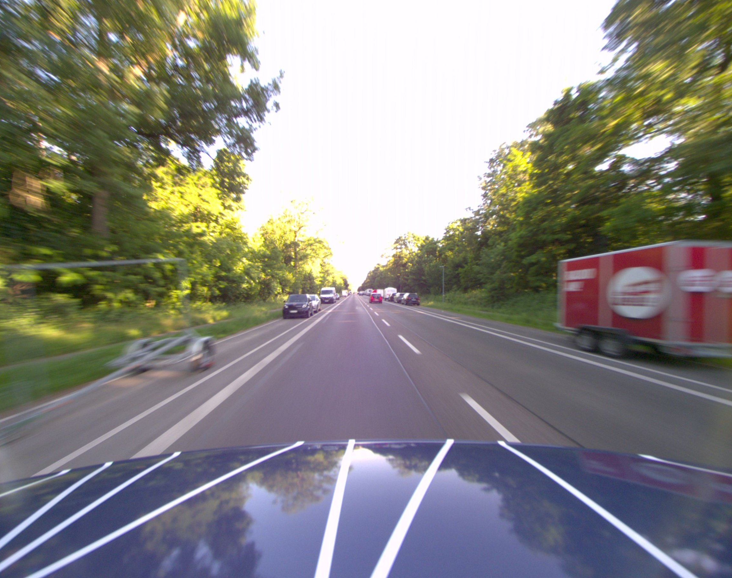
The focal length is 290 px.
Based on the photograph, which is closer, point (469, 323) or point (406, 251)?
point (469, 323)

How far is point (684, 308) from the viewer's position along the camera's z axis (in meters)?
5.97

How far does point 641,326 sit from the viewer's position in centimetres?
658

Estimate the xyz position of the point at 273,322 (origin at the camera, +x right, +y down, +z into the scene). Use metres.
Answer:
(-5.59, 1.99, 16.95)

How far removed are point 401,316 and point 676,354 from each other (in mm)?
13710

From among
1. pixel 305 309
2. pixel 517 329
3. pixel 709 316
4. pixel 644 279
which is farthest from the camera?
pixel 305 309

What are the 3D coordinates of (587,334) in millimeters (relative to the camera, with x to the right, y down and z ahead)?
(5909, 1244, 8147)

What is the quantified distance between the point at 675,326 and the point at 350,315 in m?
15.7

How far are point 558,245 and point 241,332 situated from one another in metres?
24.5

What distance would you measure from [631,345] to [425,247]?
53.1 meters

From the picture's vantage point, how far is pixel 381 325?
47.3ft

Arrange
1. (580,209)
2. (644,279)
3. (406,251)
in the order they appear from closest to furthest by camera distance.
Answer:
(644,279) → (580,209) → (406,251)

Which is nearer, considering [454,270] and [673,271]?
[673,271]

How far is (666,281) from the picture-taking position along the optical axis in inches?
245

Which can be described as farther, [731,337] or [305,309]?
[305,309]

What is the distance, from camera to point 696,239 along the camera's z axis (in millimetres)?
15770

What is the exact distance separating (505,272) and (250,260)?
2479cm

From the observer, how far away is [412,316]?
19229 mm

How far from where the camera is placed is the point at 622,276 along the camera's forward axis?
7185 millimetres

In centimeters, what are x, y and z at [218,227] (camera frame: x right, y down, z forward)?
(-1794, -732, 3413)

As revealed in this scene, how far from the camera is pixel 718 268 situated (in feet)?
19.8

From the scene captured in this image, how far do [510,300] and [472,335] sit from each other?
16.0 meters

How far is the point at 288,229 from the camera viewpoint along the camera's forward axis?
5382cm
